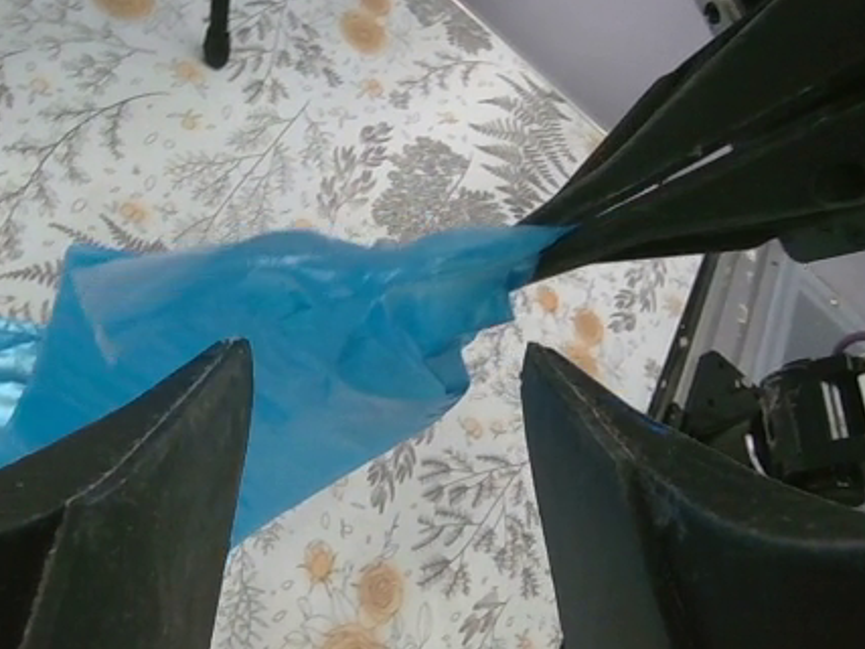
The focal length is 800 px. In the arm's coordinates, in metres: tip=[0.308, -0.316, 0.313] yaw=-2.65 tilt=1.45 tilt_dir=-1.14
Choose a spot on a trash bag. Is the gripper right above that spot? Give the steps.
Trash bag: pixel (357, 331)
Going straight down, the gripper lands at: (104, 596)
Offset right in the picture ≈ 0.004 m
Offset up in the picture ≈ 0.018 m
Picture right, in the arm's axes = (cos(yaw), sin(yaw)) = (cos(-2.65), sin(-2.65)) = (-0.882, -0.472)
Picture up, in the arm's axes = (-sin(yaw), cos(yaw)) = (0.472, -0.882)
Move = offset right × picture right + offset up × picture up = 0.004 × (-0.882, -0.472) + 0.018 × (0.472, -0.882) = (0.005, -0.018) m
Target = tip + move = (0.308, -0.316) + (0.005, -0.018) = (0.313, -0.334) m
Distance to move = √(0.005² + (-0.018)²) = 0.019 m
Lined up (within 0.02 m)? 0.019 < 0.02, so yes
